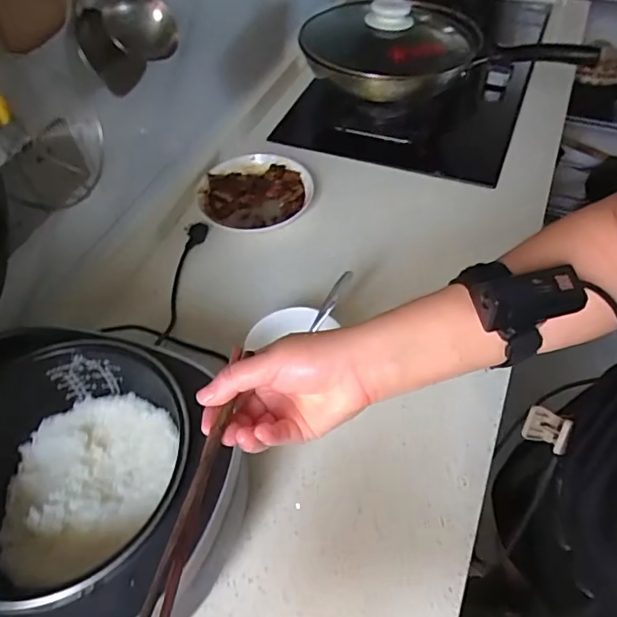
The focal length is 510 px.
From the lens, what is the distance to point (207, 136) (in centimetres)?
97.2

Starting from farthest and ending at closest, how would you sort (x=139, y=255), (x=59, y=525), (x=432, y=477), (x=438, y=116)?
(x=438, y=116)
(x=139, y=255)
(x=432, y=477)
(x=59, y=525)

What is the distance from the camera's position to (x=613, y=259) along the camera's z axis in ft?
1.228

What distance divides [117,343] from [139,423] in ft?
0.315

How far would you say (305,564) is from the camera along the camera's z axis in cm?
53.9

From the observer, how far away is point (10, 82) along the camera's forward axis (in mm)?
528

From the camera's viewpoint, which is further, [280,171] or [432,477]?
[280,171]

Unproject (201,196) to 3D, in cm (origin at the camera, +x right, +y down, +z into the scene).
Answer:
(-18.3, -19.1, 86.9)

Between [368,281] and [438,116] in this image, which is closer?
[368,281]

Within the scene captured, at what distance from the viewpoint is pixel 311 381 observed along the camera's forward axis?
366 millimetres

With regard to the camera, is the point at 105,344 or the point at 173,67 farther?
the point at 173,67

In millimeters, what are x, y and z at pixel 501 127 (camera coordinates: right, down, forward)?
(402, -377, 1070)

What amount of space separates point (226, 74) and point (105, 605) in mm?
833

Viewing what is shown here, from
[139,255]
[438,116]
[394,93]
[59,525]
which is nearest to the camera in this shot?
[59,525]

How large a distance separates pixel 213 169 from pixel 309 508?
1.977ft

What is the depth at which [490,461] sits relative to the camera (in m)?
0.606

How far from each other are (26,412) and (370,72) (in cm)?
69.6

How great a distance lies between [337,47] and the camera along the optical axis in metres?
0.842

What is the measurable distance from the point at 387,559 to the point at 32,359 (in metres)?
0.429

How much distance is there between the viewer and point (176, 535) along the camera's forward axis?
11.69 inches

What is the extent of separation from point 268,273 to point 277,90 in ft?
1.471

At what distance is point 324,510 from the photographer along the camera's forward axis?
57.8 centimetres

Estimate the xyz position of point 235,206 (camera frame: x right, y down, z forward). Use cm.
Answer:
(-12.4, -17.3, 86.1)
